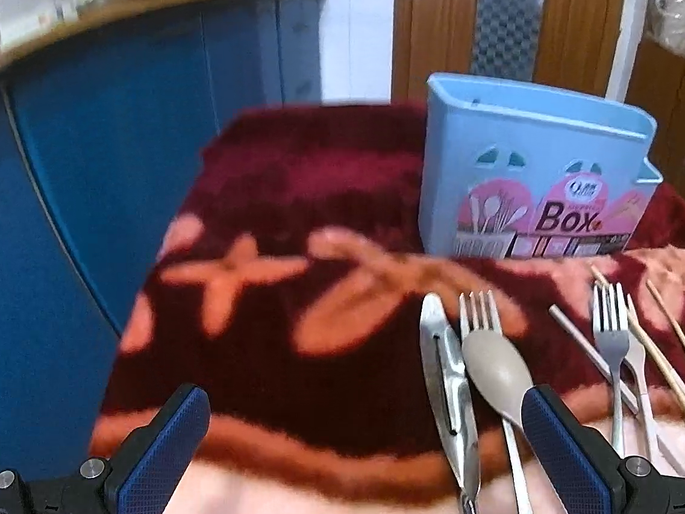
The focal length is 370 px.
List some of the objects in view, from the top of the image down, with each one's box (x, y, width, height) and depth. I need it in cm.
1. blue cabinet: [203, 0, 80, 127]; 74.7 cm
2. blue cabinet: [10, 11, 207, 321]; 46.2 cm
3. light blue plastic box: [419, 74, 243, 185]; 19.2 cm
4. silver fork: [592, 283, 38, 175]; 19.9 cm

